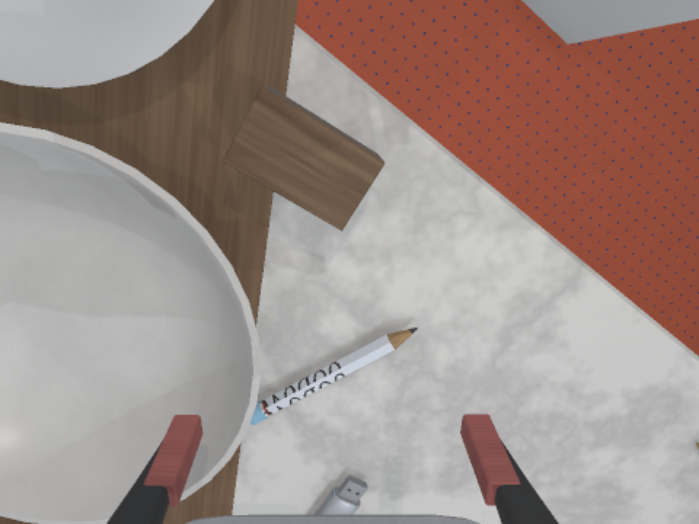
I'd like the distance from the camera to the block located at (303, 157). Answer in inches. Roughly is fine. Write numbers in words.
Seven inches
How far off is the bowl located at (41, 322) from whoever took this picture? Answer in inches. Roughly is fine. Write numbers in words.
Nine inches
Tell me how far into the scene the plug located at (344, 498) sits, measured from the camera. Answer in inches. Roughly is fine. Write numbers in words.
Ten inches
